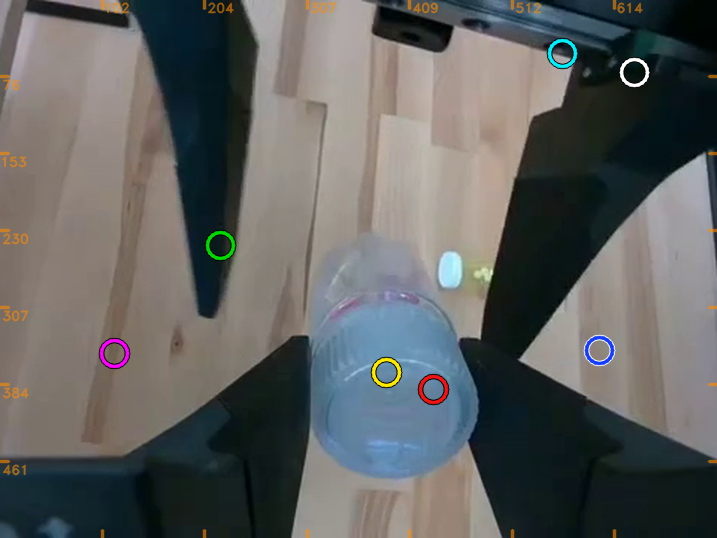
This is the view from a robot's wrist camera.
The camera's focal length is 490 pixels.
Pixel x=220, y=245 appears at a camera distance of 10 centimetres.
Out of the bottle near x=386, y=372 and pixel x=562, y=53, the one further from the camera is pixel x=562, y=53.
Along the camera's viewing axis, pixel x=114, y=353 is 31 centimetres out.
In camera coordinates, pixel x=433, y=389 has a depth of 9 centimetres.
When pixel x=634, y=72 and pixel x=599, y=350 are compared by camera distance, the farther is pixel x=599, y=350.
